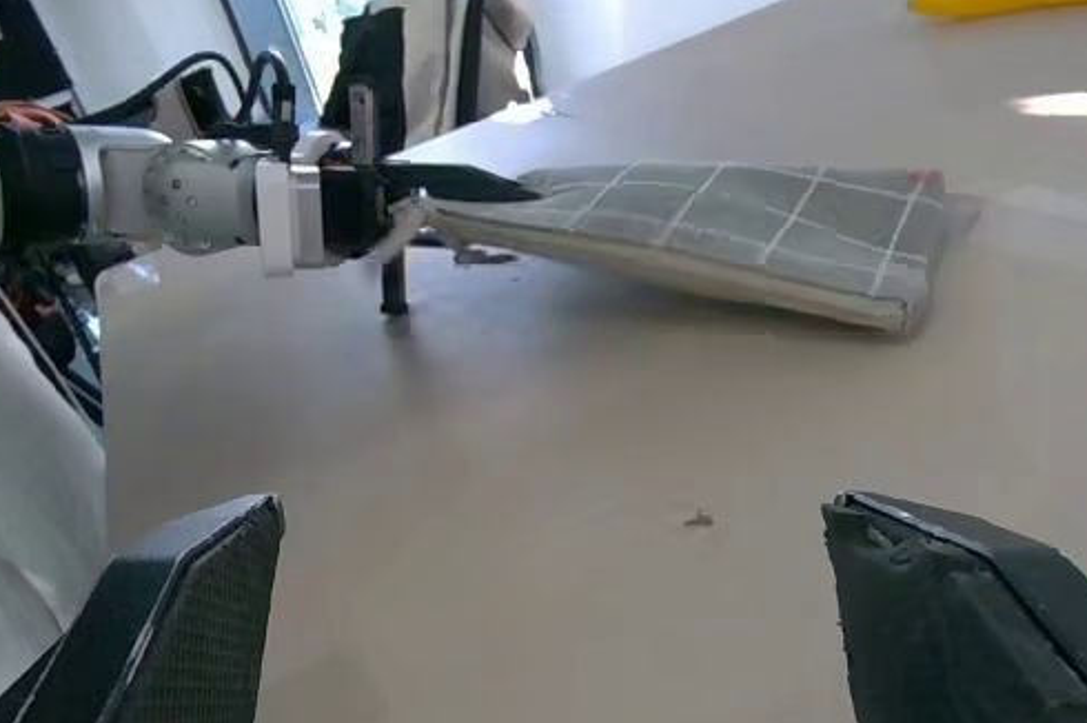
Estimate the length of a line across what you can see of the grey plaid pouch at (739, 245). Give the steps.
Real span ≈ 20.9 cm
Edges: (448, 236), (943, 252)
Apparent span = √((943 − 448)² + (252 − 236)²) = 495 px
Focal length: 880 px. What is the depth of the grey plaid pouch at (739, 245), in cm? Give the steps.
Depth = focal length × real span ÷ apparent span = 880 × 20.9 ÷ 495 = 37.2 cm
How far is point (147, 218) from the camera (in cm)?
41.1
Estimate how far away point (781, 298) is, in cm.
33.1
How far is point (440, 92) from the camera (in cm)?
124.2
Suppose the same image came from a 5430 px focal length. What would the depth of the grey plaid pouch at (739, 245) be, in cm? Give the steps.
Depth = focal length × real span ÷ apparent span = 5430 × 20.9 ÷ 495 = 229.3 cm
